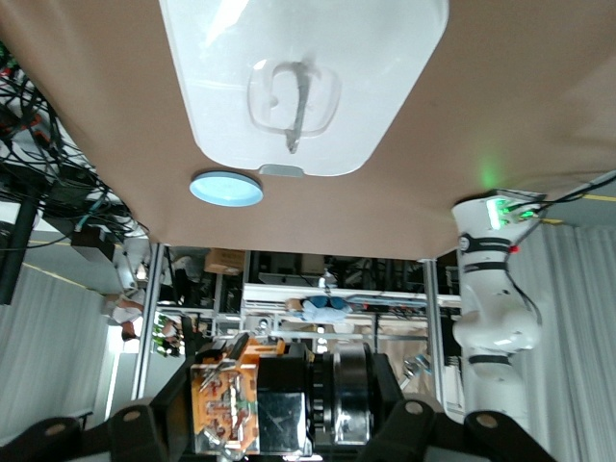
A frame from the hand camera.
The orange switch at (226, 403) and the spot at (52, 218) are 125 centimeters apart.
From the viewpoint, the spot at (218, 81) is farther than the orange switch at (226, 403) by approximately 25 centimeters.
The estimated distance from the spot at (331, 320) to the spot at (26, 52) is 259 centimeters.
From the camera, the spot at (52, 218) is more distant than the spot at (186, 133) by 39 centimeters.
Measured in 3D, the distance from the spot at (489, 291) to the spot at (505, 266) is 9 centimeters.
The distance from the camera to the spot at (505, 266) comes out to 94 centimeters.
